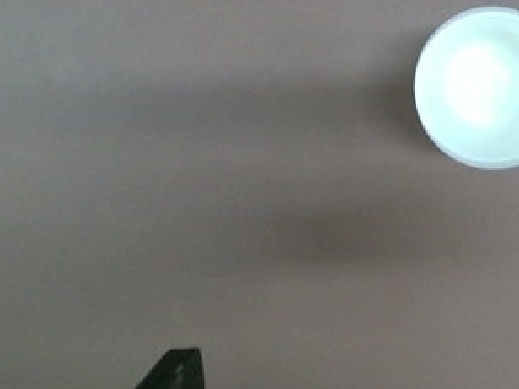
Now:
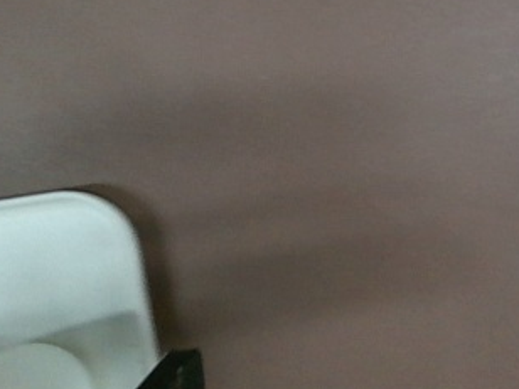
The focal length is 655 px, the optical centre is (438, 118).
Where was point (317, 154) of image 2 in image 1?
[79, 18]
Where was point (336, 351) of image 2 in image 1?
[73, 182]
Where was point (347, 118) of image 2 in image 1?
out of view
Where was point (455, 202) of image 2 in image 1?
[182, 77]
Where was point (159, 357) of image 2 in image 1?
out of view
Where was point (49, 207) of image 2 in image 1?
out of view
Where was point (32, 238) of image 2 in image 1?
out of view
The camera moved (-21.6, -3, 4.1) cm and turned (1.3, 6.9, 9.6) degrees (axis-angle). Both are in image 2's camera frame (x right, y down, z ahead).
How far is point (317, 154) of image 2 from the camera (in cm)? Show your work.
Same point in image 1: (79, 18)
Lens distortion: small
Without the rotation = (79, 18) rotated by (-1.3, -6.9, -9.6) degrees = (-42, 99)
Disparity in x = -42 - 317 = -359 px
Pixels from centre = -42 - 438 = -480 px
Depth = (focal length × move right - pixels from centre × move ahead) / disparity = (655 × (-21.6) - (-480) × 4.1) / (-359) = (-14148 - (-1968)) / (-359) = -12180 / (-359) = 33.9 cm
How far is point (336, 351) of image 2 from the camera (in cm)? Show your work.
Same point in image 1: (73, 182)
Lens distortion: small
Without the rotation = (73, 182) rotated by (-1.3, -6.9, -9.6) degrees = (-21, 275)
Disparity in x = -21 - 336 = -357 px
Pixels from centre = -21 - 438 = -459 px
Depth = (focal length × move right - pixels from centre × move ahead) / disparity = (655 × (-21.6) - (-459) × 4.1) / (-357) = (-14148 - (-1881.9)) / (-357) = -12266.1 / (-357) = 34.4 cm
